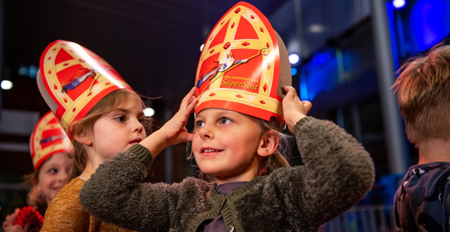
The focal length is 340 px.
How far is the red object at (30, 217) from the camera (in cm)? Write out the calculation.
Endpoints: (13, 222), (43, 221)
True span ≈ 13.9 cm
Span in the image = √((43 - 13)² + (222 - 221)²) = 30 px
Distance = focal length · true span / span in the image = 340 · 13.9 / 30 = 157.5 cm
